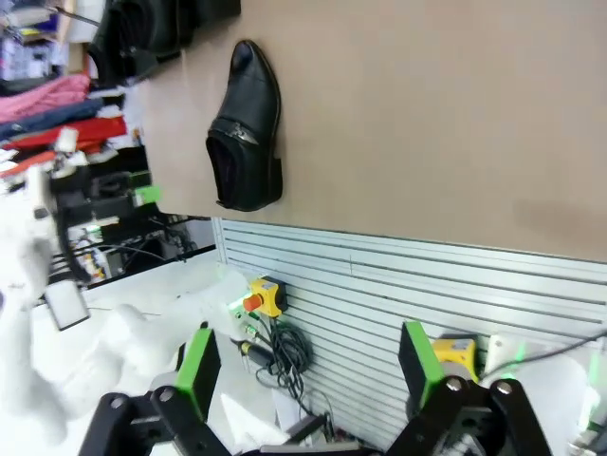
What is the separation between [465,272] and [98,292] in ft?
3.638

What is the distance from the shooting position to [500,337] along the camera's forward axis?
47.2cm

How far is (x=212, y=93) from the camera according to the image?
619mm

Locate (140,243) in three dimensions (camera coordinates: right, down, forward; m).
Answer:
(-1.827, 0.104, 3.561)

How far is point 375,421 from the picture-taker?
756 millimetres

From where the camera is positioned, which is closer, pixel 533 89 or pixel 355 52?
pixel 533 89

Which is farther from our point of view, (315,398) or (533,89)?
(315,398)

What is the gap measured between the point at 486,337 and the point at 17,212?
0.756 metres

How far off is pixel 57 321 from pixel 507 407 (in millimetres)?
1155

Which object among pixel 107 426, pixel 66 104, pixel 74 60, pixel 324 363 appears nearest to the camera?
pixel 107 426

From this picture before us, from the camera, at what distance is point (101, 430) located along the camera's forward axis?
2.76 inches

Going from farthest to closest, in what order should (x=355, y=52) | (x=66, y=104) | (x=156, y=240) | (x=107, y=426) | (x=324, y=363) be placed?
(x=156, y=240)
(x=66, y=104)
(x=324, y=363)
(x=355, y=52)
(x=107, y=426)

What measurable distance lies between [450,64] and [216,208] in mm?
542

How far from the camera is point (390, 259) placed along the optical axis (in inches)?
23.78

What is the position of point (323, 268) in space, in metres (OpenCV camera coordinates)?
(0.043, 0.073, 0.737)

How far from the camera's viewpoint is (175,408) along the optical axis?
8.4 cm

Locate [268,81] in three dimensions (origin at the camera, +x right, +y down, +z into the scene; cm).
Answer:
(-5.3, -22.9, 48.0)

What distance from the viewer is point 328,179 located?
0.477 meters

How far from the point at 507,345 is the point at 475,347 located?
63 millimetres

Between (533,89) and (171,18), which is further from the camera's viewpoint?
(171,18)

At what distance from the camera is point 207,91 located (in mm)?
633

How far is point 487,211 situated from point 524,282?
0.630 feet

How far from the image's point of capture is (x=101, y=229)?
2.661 meters
